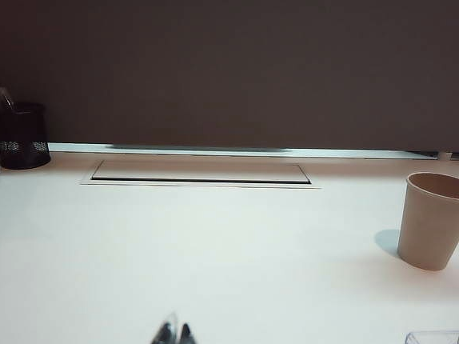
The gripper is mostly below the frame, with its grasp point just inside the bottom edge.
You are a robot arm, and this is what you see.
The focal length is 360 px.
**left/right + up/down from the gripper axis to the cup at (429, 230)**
right by 23.8 cm / down by 14.0 cm

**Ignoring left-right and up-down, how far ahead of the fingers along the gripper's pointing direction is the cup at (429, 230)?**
around 25.4 cm

